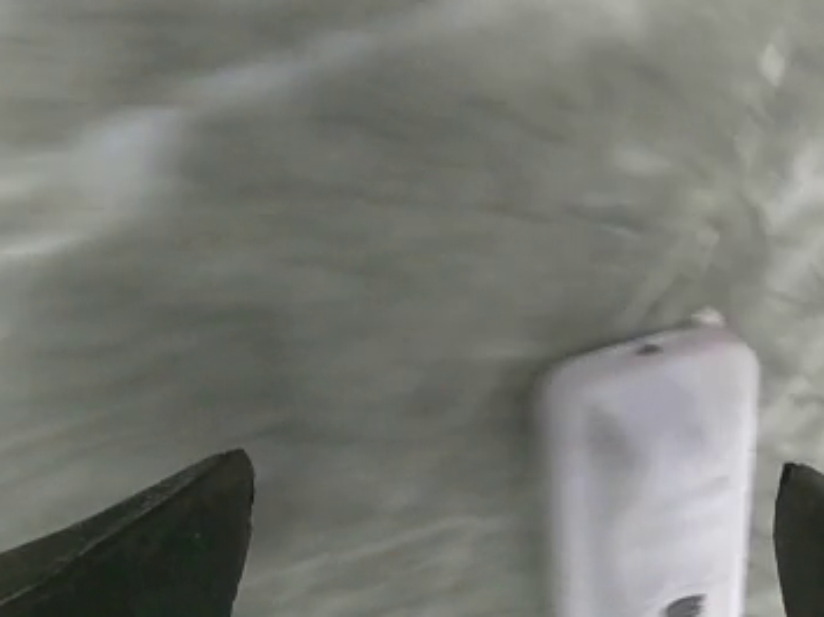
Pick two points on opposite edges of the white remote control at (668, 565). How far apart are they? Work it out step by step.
Real size ≈ 4.5 cm
Edge pixels: (555, 574), (746, 559)
Size in pixels = √((746 - 555)² + (574 - 559)²) = 192 px
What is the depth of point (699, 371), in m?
0.19
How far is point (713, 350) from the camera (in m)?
0.19
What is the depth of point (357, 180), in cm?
15.7
